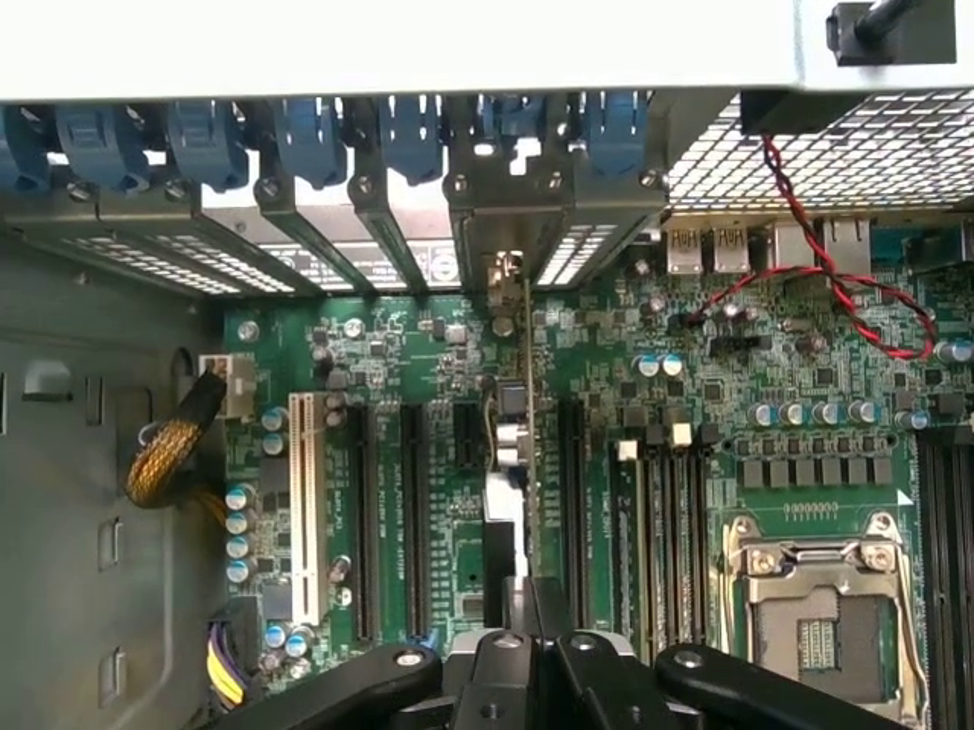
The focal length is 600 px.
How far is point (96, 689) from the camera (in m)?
0.17
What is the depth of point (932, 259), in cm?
23.1
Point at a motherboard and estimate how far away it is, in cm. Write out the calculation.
Pixel: (722, 470)
Endpoints: (226, 440), (947, 479)
Span in the image = sqrt((947 - 226)^2 + (479 - 440)^2) = 722 px
Actual span ≈ 28.8 cm
Depth = focal length * actual span / span in the image = 600 * 28.8 / 722 = 23.9 cm
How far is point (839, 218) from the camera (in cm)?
21.0
